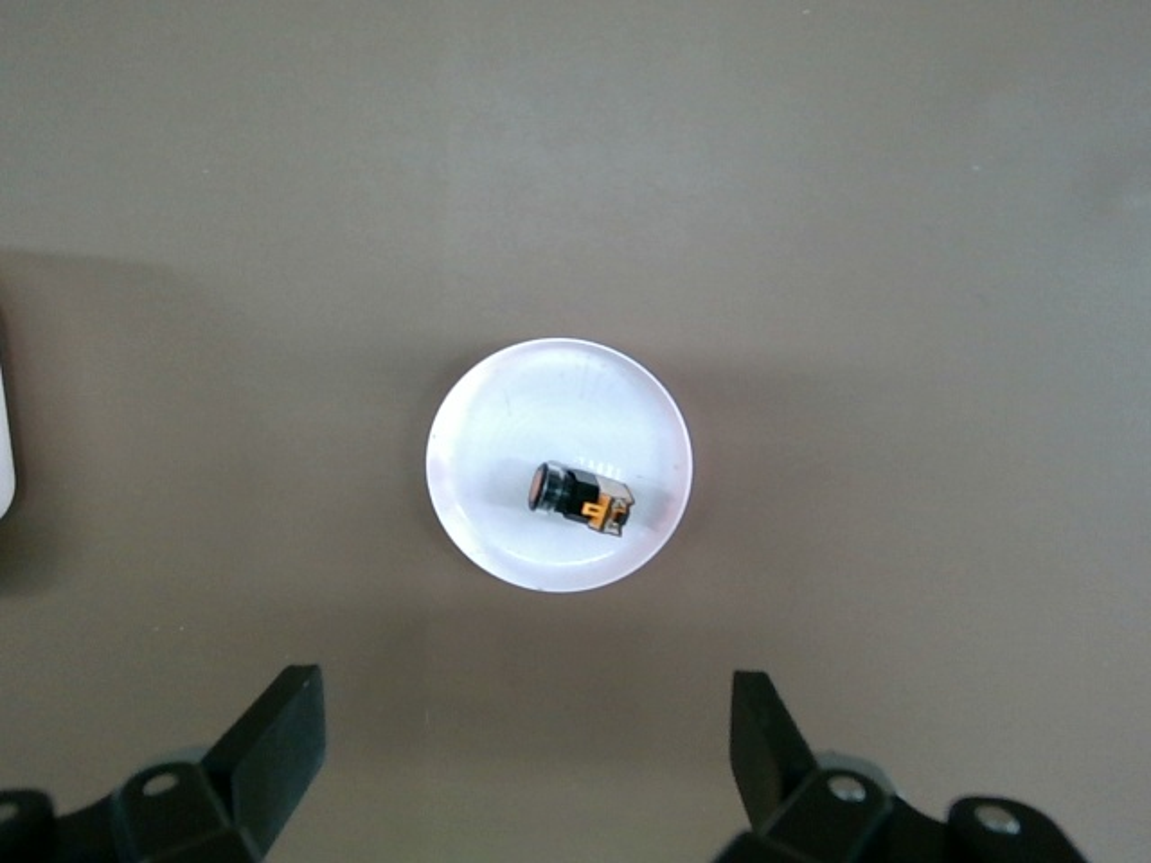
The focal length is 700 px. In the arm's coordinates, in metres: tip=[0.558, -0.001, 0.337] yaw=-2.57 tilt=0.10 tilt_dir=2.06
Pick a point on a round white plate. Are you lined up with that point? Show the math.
Round white plate: at (572, 403)
Where the gripper would land: (563, 415)
Gap right in the picture: about 0.007 m
Gap up in the picture: about 0.009 m
Picture right, in the arm's axes = (cos(yaw), sin(yaw)) = (cos(-2.57), sin(-2.57)) = (-0.841, -0.541)
Picture up, in the arm's axes = (-sin(yaw), cos(yaw)) = (0.541, -0.841)
Move = gap right * picture right + gap up * picture up = 0.007 * (-0.841, -0.541) + 0.009 * (0.541, -0.841) = (-0.001, -0.011) m
Goal = tip + move = (0.558, -0.001) + (-0.001, -0.011) = (0.557, -0.012) m
Distance to move = sqrt((-0.001)^2 + (-0.011)^2) = 0.011 m
Lined up (within 0.02 m)? 0.011 < 0.02, so yes
